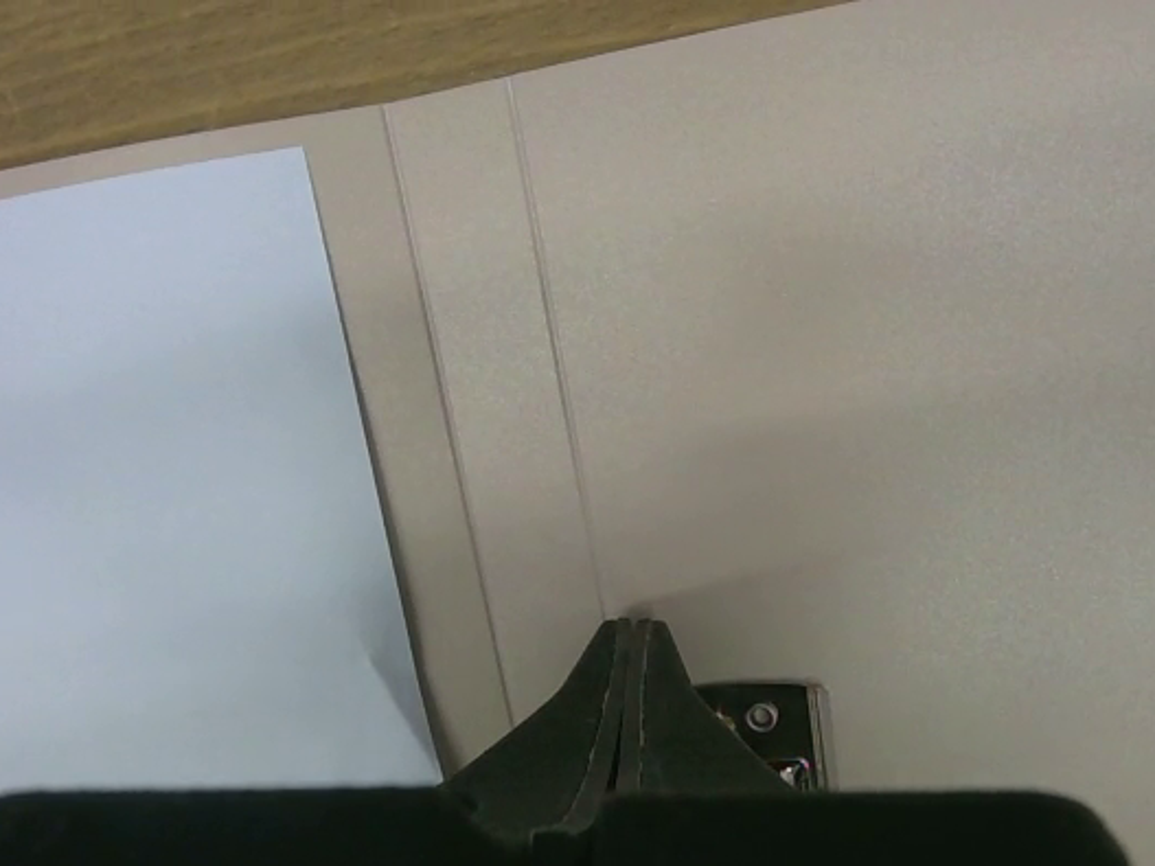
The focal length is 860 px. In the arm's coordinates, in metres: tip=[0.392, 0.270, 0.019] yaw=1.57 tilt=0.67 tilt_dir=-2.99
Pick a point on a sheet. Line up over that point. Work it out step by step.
Sheet: pixel (161, 483)
Where the gripper would land: (637, 639)
Offset right in the picture ≈ -0.085 m
Offset up in the picture ≈ 0.028 m
Picture right, in the arm's axes = (cos(yaw), sin(yaw)) = (cos(1.57), sin(1.57)) = (0.001, 1.000)
Picture up, in the arm's axes = (-sin(yaw), cos(yaw)) = (-1.000, 0.001)
Move = offset right × picture right + offset up × picture up = -0.085 × (0.001, 1.000) + 0.028 × (-1.000, 0.001) = (-0.028, -0.085) m
Target = tip + move = (0.392, 0.270) + (-0.028, -0.085) = (0.364, 0.185) m
Distance to move = √((-0.028)² + (-0.085)²) = 0.089 m
Lined up to begin with (within 0.02 m)? 0.089 ≥ 0.02, so no
